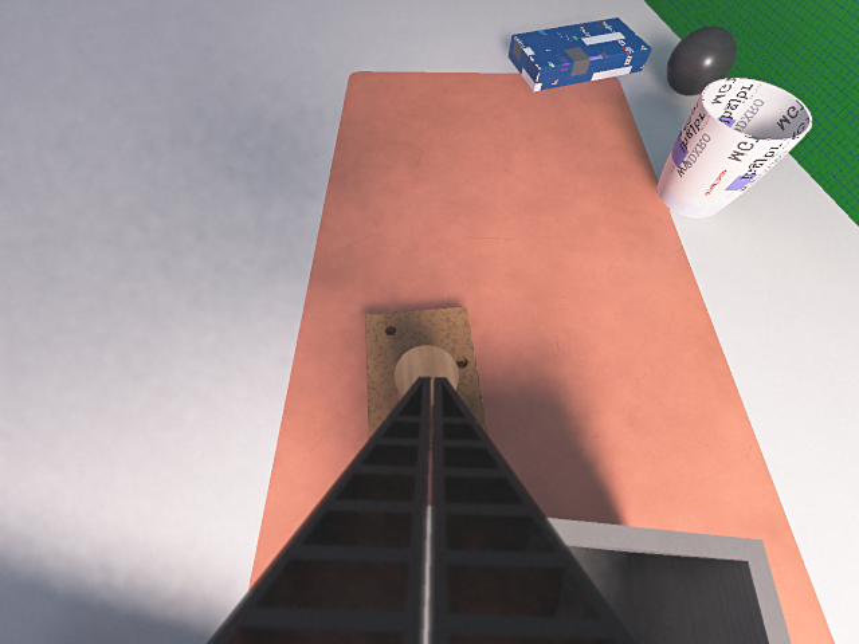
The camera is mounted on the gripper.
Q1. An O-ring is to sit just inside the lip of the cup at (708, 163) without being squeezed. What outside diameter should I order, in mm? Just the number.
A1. 66

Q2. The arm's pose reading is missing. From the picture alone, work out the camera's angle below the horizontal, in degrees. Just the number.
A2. 61

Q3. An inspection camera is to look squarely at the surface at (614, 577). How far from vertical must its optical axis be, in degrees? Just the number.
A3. 0

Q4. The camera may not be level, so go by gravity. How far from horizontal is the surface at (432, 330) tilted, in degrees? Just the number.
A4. 0

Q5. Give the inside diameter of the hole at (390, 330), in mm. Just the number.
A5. 7

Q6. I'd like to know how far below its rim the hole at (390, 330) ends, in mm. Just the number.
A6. 6

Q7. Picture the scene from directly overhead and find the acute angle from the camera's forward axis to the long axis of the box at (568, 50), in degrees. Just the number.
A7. 72

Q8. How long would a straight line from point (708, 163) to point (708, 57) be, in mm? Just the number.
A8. 163

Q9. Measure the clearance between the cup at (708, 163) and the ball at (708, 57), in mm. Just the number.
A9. 96

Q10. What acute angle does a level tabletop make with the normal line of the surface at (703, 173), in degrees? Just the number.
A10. 6

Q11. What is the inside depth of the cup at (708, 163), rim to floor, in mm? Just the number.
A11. 75

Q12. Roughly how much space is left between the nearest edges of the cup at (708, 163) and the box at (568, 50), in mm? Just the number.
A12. 142

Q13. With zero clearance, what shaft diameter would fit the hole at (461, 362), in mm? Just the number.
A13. 8

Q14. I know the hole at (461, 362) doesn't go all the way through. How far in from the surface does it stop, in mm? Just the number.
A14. 7

